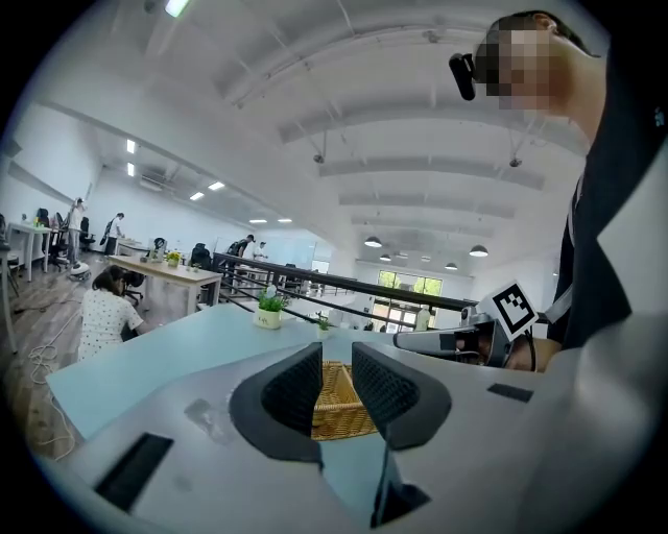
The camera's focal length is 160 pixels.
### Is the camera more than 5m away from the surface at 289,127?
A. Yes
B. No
B

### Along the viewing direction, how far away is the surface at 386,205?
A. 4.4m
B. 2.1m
A

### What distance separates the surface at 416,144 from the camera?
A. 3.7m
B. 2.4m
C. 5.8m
B

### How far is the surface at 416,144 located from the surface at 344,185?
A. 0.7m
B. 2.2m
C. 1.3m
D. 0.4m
B

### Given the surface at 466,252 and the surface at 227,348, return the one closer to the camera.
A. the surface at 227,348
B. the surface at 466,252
A

